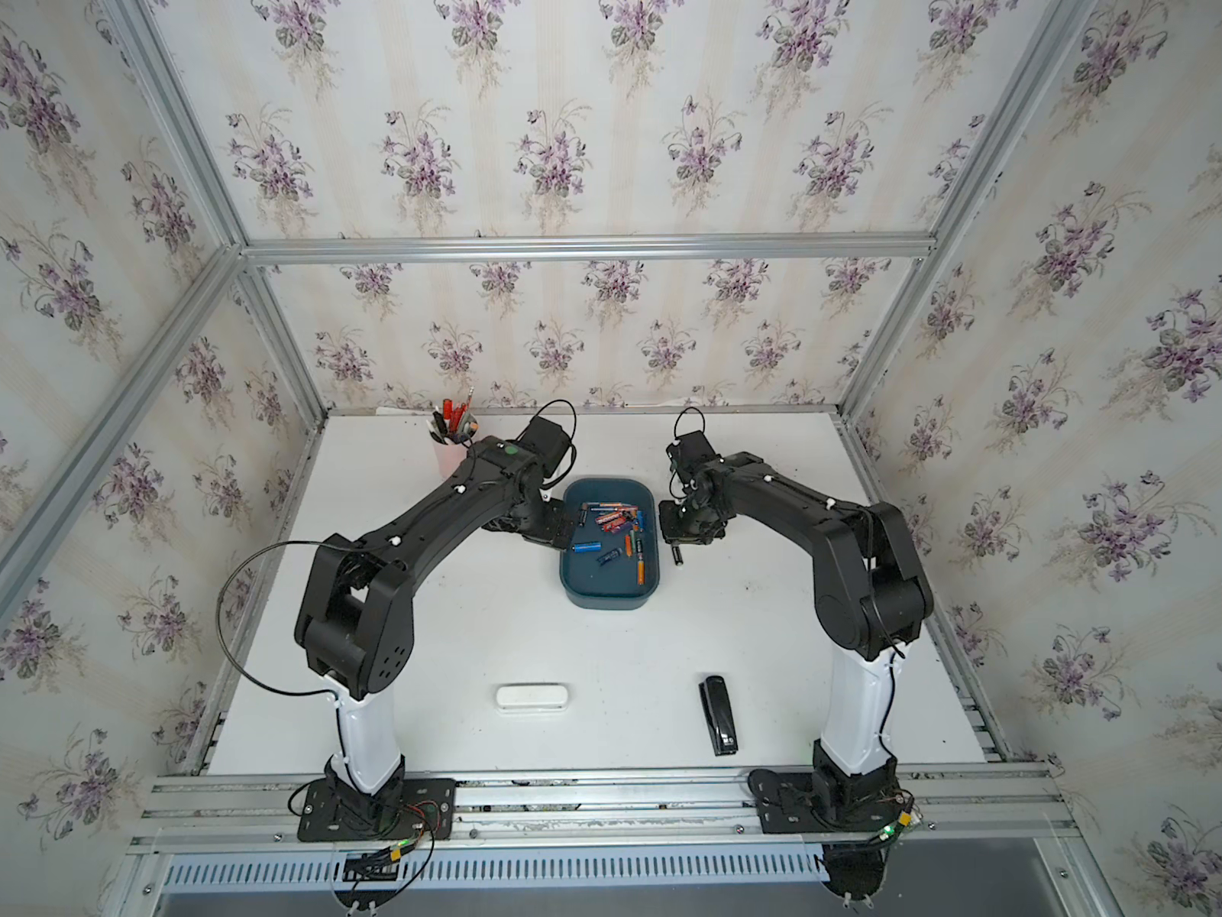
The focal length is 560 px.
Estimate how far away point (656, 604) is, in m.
0.937
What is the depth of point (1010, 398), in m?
0.864
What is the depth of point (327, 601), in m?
0.495
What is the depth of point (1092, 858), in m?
0.719
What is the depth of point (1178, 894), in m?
0.628
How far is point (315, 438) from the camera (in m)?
1.236
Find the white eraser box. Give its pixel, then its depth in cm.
(522, 697), 80.9 cm
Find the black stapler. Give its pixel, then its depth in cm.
(717, 707), 80.7 cm
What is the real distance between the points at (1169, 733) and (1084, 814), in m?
0.176
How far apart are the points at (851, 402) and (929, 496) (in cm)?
28.3
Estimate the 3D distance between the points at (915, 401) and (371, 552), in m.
1.037
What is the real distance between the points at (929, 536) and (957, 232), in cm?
53.0
